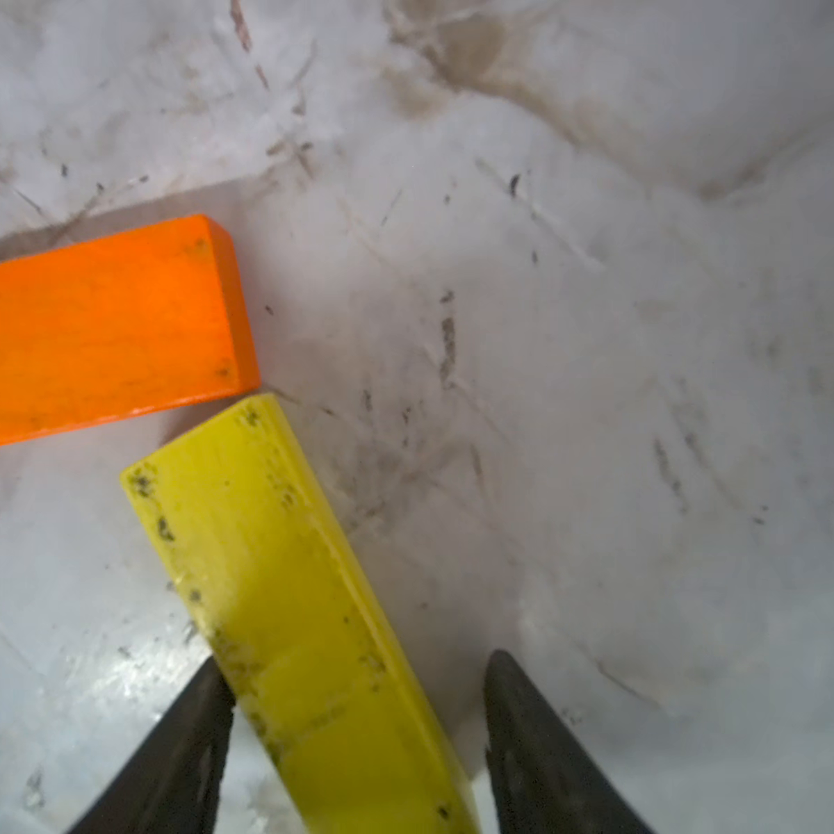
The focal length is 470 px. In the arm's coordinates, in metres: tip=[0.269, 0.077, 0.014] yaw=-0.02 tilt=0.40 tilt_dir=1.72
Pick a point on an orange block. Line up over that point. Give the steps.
Orange block: pixel (98, 331)
Spot straight below the gripper: (362, 680)
Error right in the picture ≈ -0.045 m
Error up in the picture ≈ 0.064 m
Picture right, in the arm's axes = (cos(yaw), sin(yaw)) = (cos(-0.02), sin(-0.02)) = (1.000, -0.020)
Picture up, in the arm's axes = (-sin(yaw), cos(yaw)) = (0.020, 1.000)
Move = error right × picture right + error up × picture up = -0.045 × (1.000, -0.020) + 0.064 × (0.020, 1.000) = (-0.044, 0.065) m
Goal = tip + move = (0.269, 0.077) + (-0.044, 0.065) = (0.225, 0.142) m
Distance to move = √((-0.044)² + 0.065²) = 0.078 m
Lined up to begin with (within 0.02 m)? 0.078 ≥ 0.02, so no
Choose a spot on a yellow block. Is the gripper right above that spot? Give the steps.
Yellow block: pixel (227, 499)
Spot straight below the gripper: (362, 680)
Error right in the picture ≈ -0.024 m
Error up in the picture ≈ 0.038 m
Picture right, in the arm's axes = (cos(yaw), sin(yaw)) = (cos(-0.02), sin(-0.02)) = (1.000, -0.020)
Picture up, in the arm's axes = (-sin(yaw), cos(yaw)) = (0.020, 1.000)
Move = error right × picture right + error up × picture up = -0.024 × (1.000, -0.020) + 0.038 × (0.020, 1.000) = (-0.023, 0.038) m
Goal = tip + move = (0.269, 0.077) + (-0.023, 0.038) = (0.246, 0.115) m
Distance to move = √((-0.023)² + 0.038²) = 0.044 m
Lined up (within 0.02 m)? 0.044 ≥ 0.02, so no
